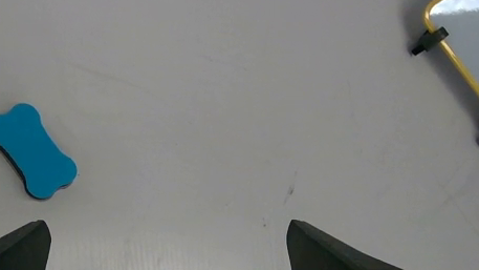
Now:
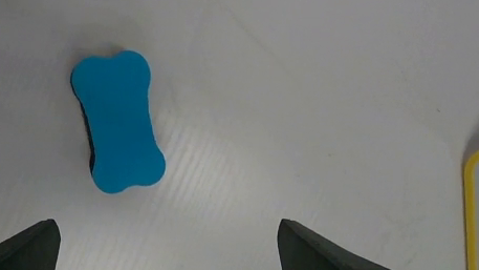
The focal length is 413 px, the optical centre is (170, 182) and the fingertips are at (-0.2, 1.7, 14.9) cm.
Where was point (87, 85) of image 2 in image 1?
out of view
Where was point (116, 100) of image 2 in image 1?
[23, 134]
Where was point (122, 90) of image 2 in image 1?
[24, 127]
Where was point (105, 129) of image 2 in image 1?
[24, 156]
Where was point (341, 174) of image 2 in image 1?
[207, 134]
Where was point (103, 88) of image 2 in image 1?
[11, 130]
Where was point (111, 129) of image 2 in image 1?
[28, 154]
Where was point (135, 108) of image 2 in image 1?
[39, 136]
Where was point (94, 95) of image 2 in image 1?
[7, 137]
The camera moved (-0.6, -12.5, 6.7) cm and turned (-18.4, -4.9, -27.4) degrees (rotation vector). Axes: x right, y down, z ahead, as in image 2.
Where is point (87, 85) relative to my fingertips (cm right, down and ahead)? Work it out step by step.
Same point in image 1: out of view, so can't triangulate
Estimated depth ≈ 20.7 cm
Right of the camera = (x - centre x) · depth / focal length = (87 - 170) · 20.7 / 413 = -4.2 cm
Down from the camera = (y - centre y) · depth / focal length = (85 - 182) · 20.7 / 413 = -4.9 cm
From the fingertips = (right, down, depth) - fingertips = (-4.2, -4.9, 20.7) - (-0.2, 1.7, 14.9) = (-4.0, -6.6, 5.8) cm
Between the fingers? no
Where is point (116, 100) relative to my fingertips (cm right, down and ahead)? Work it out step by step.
Same point in image 1: (23, 134)
Lens distortion: small
With the camera's turn undone = (23, 134) rotated by (18.4, 4.9, 27.4) degrees = (121, -66)
Shift in y = -66 - 100 = -166 px
Pixels from centre = -66 - 182 = -248 px
Depth = (focal length · move down - pixels from centre · move ahead) / shift = (413 · (-12.5) - (-248) · 6.7) / (-166) = (-5162.5 - (-1661.6)) / (-166) = -3500.9 / (-166) = 21.1 cm
Right of the camera = (x - centre x) · depth / focal length = (116 - 170) · 21.1 / 413 = -2.8 cm
Down from the camera = (y - centre y) · depth / focal length = (100 - 182) · 21.1 / 413 = -4.2 cm
From the fingertips = (right, down, depth) - fingertips = (-2.8, -4.2, 21.1) - (-0.2, 1.7, 14.9) = (-2.6, -5.9, 6.2) cm
Between the fingers? no
